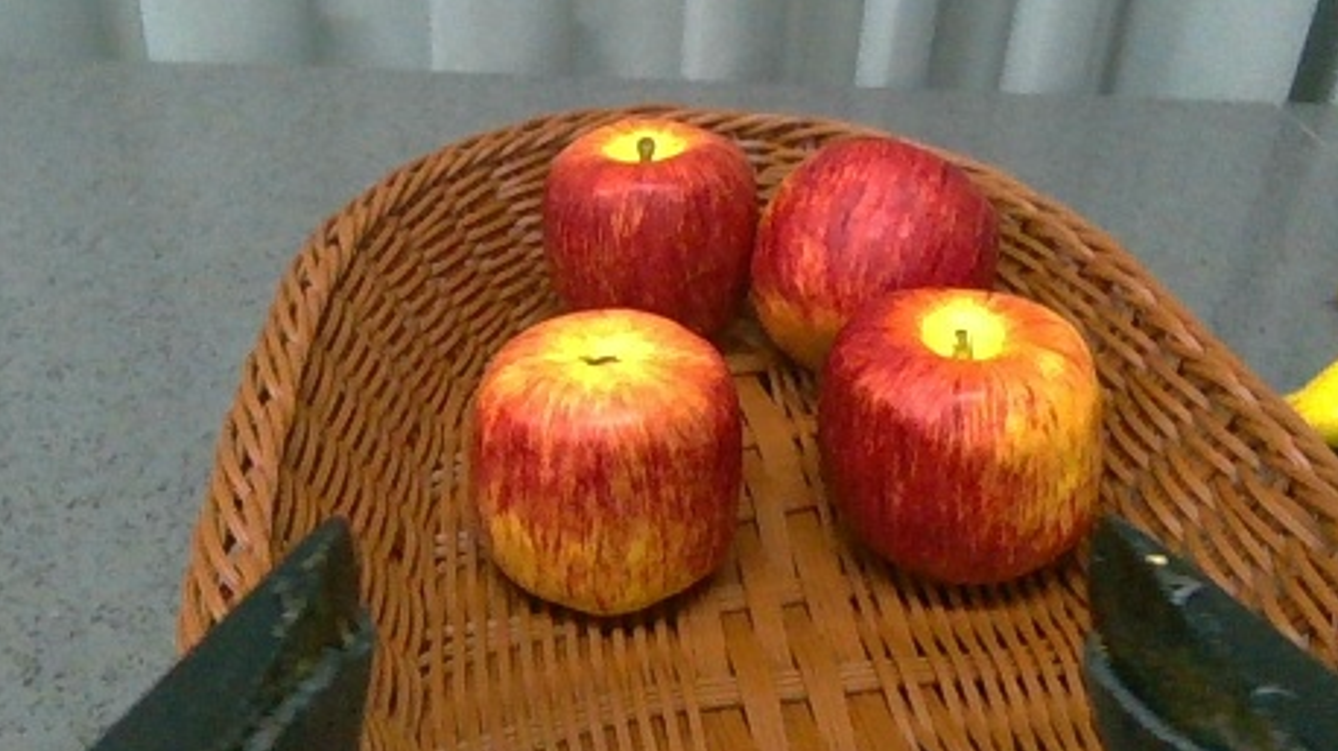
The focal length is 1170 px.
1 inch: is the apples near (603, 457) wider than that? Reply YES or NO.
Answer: YES
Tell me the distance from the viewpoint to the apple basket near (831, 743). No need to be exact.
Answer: 10 inches
